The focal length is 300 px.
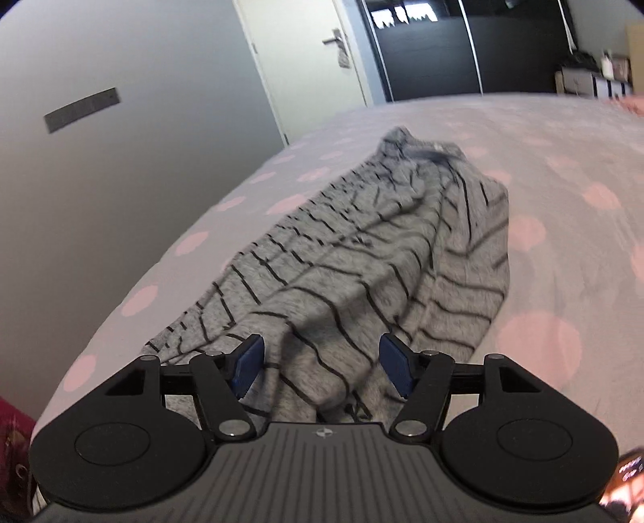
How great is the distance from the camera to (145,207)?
123.4 cm

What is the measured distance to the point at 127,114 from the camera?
1066 mm

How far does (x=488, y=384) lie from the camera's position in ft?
0.24

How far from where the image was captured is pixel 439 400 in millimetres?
70

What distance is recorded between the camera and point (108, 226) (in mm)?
1051

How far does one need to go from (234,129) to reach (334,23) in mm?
1122

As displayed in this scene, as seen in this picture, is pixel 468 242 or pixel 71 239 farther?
pixel 71 239

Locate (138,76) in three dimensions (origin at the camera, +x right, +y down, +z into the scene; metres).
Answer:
(-0.942, -0.977, 1.075)

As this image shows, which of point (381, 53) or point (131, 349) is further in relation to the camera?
point (381, 53)

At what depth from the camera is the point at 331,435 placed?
5.8 cm

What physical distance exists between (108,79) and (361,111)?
1222 mm

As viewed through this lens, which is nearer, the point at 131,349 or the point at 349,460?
the point at 349,460

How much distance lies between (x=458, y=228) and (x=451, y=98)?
117.9 centimetres

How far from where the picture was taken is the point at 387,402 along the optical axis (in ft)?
0.54

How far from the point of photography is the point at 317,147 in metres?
0.78

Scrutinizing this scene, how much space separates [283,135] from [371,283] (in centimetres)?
250.3

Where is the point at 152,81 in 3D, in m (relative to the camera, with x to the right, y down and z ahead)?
(-0.903, -0.985, 1.161)

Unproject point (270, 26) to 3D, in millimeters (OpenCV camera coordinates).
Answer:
(-428, -1925, 1790)

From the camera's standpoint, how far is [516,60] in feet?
4.87

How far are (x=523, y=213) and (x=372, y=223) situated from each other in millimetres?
183

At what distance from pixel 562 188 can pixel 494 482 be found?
0.42 m

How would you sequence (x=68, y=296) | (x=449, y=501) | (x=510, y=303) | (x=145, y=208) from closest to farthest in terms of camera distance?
(x=449, y=501) < (x=510, y=303) < (x=68, y=296) < (x=145, y=208)

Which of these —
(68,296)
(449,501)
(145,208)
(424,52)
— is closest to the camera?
(449,501)
